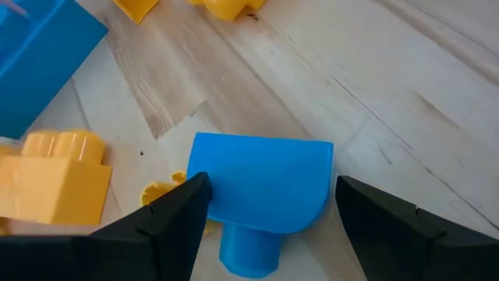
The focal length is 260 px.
Which would be closer to the fingertips, the yellow block at [54, 178] or the blue block at [49, 40]? The yellow block is the nearer one.
